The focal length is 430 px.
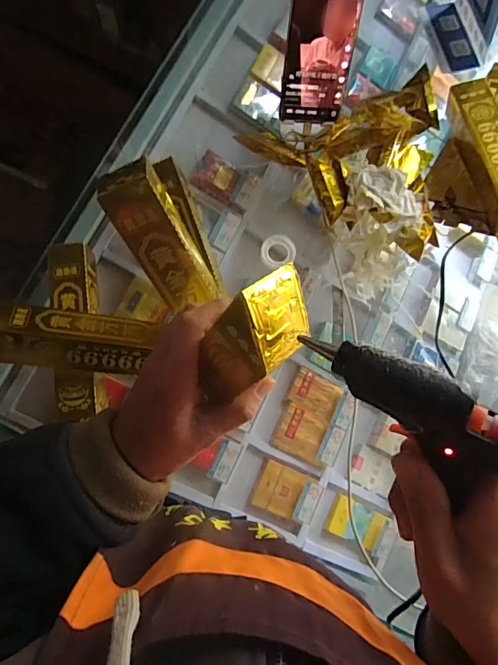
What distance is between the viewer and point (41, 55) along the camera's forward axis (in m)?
1.212

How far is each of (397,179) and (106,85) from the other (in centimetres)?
97.4

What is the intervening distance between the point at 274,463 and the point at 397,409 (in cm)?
40.4

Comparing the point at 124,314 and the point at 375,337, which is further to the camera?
the point at 375,337

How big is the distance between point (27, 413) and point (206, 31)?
0.570 m

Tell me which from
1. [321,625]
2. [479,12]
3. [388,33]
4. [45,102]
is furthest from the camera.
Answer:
[45,102]

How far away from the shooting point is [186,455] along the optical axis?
28.7cm

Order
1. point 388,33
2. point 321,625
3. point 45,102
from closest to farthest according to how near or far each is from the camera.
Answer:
point 321,625 → point 388,33 → point 45,102

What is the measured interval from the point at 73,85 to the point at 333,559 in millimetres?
1322

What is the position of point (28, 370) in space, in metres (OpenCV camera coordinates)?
(-0.266, 0.046, 0.511)

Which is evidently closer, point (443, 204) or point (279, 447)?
point (443, 204)

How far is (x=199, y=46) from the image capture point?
23.87 inches

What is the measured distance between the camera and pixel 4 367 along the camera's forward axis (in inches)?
19.35

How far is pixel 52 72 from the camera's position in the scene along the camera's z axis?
1216mm

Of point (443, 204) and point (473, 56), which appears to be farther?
point (473, 56)

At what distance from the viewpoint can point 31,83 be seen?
1.261 meters

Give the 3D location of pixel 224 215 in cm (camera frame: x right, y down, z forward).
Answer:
(-3.3, -15.8, 58.2)

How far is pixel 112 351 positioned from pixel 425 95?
1.691ft

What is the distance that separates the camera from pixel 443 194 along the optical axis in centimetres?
54.0

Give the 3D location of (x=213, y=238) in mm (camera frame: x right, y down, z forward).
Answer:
(-48, -124, 572)

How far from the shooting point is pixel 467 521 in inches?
8.60

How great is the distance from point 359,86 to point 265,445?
0.565m

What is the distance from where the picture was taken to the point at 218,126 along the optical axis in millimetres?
602
